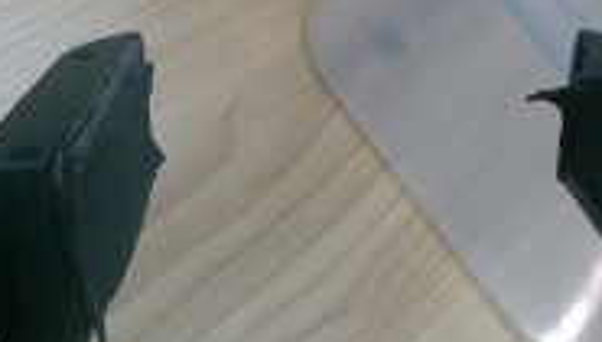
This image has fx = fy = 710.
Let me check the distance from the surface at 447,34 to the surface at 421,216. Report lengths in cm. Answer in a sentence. A straight line from the surface at 447,34 to the surface at 421,216 would be 5.6 cm long.
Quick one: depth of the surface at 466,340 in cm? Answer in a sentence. The depth of the surface at 466,340 is 21.0 cm.
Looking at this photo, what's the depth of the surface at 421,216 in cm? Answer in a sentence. The z-distance from the camera to the surface at 421,216 is 21.8 cm.
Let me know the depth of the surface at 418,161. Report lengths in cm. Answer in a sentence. The surface at 418,161 has a depth from the camera of 22.2 cm.
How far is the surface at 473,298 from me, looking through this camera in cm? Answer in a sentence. The depth at the surface at 473,298 is 21.4 cm.
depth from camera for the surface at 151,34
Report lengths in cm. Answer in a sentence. The depth at the surface at 151,34 is 21.4 cm.
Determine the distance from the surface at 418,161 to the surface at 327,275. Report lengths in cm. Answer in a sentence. The distance separating the surface at 418,161 and the surface at 327,275 is roughly 4.7 cm.
